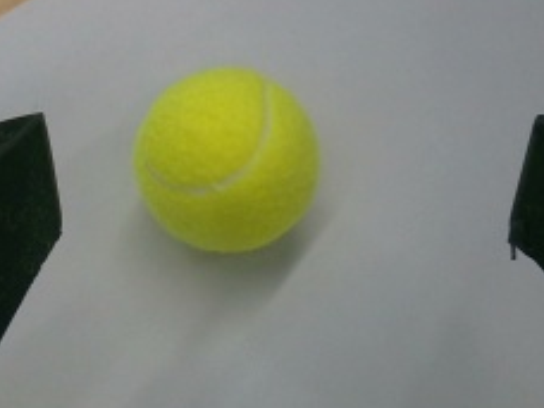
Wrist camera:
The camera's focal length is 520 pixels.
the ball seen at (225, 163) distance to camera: 0.16 meters.
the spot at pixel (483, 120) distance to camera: 0.26 meters.
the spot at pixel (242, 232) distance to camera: 0.17 meters.
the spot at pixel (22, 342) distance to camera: 0.18 meters.
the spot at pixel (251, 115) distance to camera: 0.16 meters.
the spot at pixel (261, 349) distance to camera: 0.19 meters.
